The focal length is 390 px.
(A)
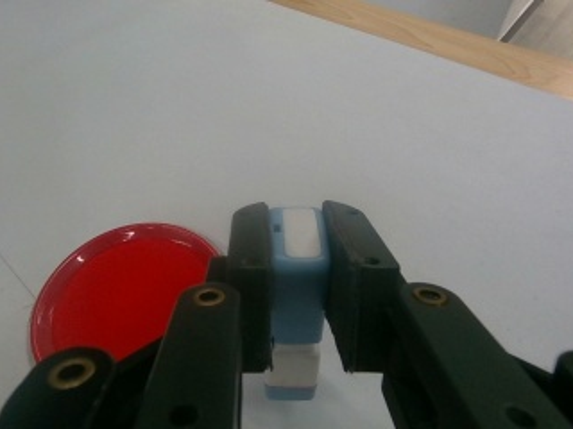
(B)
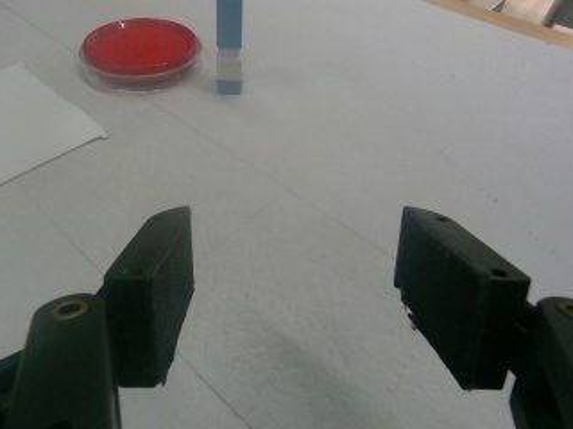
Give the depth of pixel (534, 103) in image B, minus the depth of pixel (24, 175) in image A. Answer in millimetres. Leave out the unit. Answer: 68
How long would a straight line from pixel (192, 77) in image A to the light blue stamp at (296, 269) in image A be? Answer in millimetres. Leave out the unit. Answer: 226
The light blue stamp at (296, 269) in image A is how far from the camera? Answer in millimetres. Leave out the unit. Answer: 88
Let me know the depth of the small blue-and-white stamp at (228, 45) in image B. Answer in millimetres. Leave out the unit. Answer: 229
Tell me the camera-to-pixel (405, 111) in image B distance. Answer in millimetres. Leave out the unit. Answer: 252
